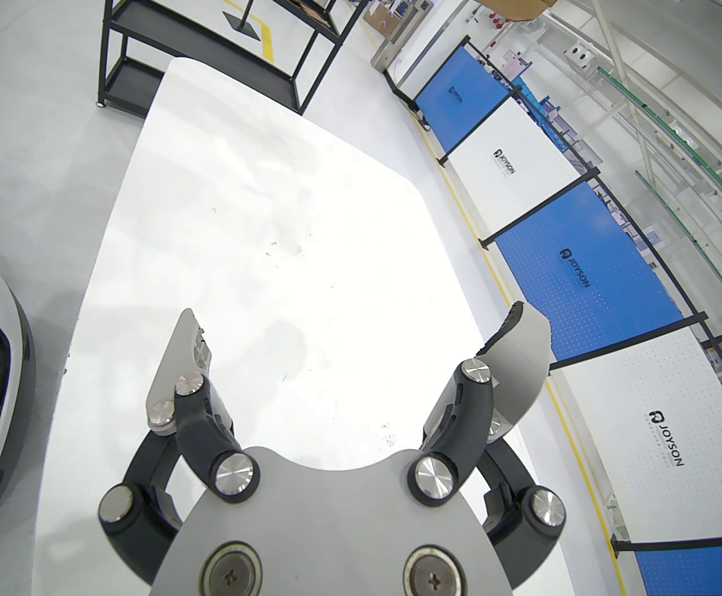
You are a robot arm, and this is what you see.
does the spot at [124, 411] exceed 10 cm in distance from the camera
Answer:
Yes.
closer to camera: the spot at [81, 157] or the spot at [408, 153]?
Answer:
The spot at [81, 157].
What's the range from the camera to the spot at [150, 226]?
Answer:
Approximately 26.2 cm.
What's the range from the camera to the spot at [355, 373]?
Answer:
Approximately 31.1 cm.
